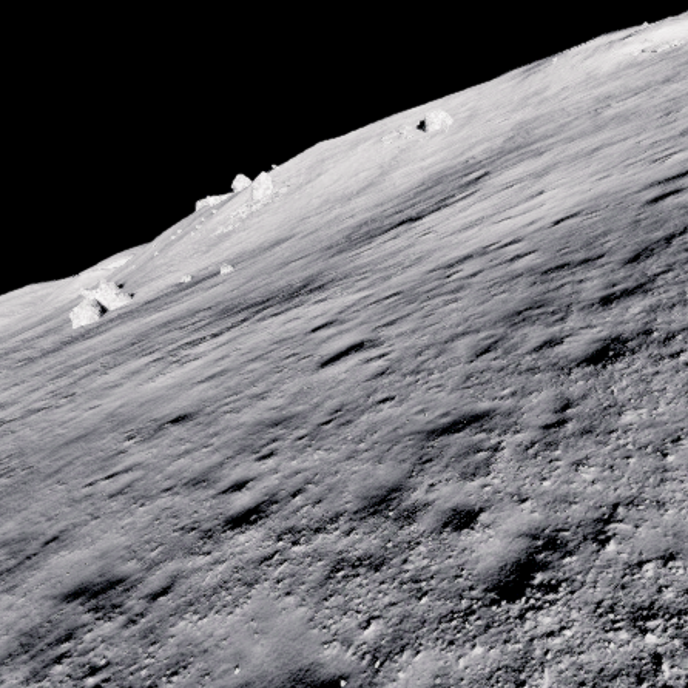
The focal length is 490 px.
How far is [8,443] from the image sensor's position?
1779 centimetres

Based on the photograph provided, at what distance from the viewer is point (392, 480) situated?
6.92 meters

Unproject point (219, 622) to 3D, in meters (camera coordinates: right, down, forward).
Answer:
(-1.41, 3.08, 5.82)

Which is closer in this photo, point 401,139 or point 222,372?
point 222,372

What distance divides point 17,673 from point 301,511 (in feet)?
12.9

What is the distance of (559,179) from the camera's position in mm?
20861

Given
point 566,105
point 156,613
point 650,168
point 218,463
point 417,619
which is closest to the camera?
point 417,619

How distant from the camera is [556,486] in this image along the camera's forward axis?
5650 mm

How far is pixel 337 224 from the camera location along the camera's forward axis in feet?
125

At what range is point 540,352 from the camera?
27.8 feet

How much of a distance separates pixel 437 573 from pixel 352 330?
349 inches

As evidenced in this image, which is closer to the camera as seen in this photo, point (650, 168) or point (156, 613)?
point (156, 613)

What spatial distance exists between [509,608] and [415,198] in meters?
31.5

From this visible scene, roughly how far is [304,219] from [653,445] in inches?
1766

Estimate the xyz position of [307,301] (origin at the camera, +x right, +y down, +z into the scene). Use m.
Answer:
(-1.45, -1.73, 19.04)

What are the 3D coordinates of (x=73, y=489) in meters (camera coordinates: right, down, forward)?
(-6.17, 3.25, 11.35)

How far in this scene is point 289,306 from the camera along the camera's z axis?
19.6m

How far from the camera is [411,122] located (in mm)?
63620

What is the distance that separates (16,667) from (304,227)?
40.8 metres

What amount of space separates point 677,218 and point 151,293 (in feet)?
146

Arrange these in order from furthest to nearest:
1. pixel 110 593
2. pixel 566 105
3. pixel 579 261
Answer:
pixel 566 105 > pixel 579 261 > pixel 110 593

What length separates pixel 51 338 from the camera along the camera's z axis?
46.0m
